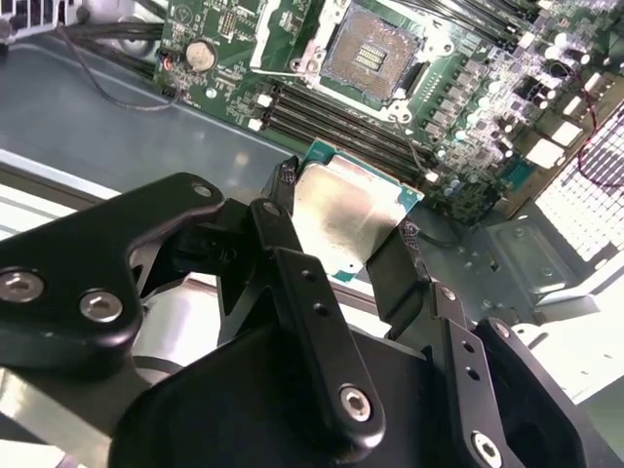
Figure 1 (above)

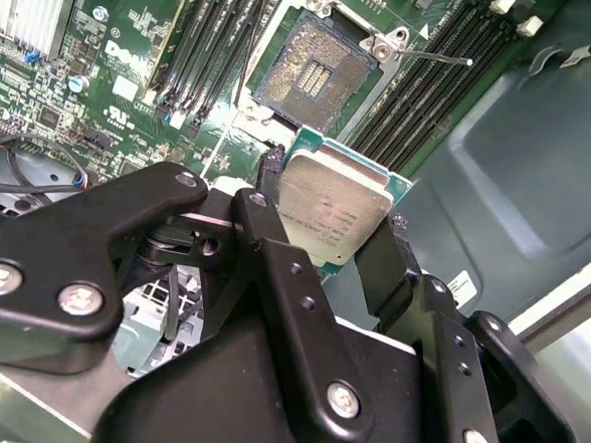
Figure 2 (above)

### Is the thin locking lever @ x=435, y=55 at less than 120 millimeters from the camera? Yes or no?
no

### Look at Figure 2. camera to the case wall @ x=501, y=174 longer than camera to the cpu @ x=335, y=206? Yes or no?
yes

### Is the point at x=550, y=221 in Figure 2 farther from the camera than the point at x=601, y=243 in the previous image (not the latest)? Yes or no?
no

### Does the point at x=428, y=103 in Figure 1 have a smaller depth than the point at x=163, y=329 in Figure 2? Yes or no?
no

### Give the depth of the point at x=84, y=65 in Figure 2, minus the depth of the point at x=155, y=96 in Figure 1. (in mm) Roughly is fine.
-57 millimeters

